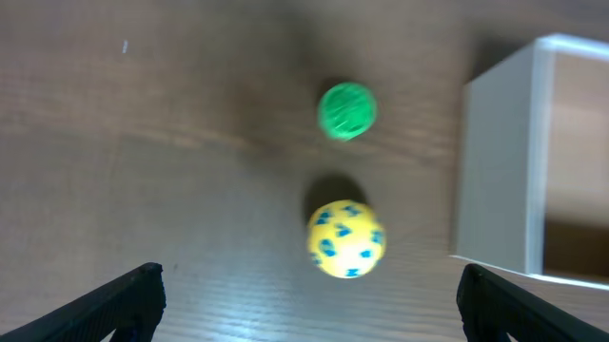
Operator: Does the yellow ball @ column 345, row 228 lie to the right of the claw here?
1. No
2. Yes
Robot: 2
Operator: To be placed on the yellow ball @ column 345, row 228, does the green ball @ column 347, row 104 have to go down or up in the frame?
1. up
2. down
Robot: 2
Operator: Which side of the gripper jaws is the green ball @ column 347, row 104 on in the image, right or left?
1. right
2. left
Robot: 1
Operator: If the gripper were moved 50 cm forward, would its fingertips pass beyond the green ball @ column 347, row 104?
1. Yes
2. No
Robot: 1
